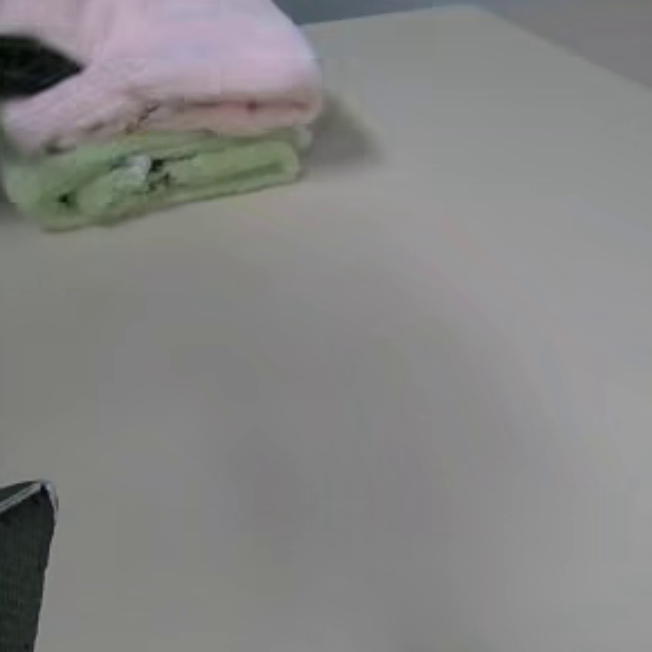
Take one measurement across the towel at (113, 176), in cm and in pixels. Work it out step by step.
Real size ≈ 13.8 cm
Edge pixels: (1, 172), (277, 184)
Size in pixels = √((277 − 1)² + (184 − 172)²) = 276 px
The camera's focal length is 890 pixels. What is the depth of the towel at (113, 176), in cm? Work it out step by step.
Distance = focal length × real size ÷ size in pixels = 890 × 13.8 ÷ 276 = 44.5 cm
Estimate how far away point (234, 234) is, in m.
0.429
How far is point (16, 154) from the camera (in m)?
0.421
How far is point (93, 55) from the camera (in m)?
0.404
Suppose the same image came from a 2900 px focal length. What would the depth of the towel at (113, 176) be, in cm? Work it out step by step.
Distance = focal length × real size ÷ size in pixels = 2900 × 13.8 ÷ 276 = 145.0 cm
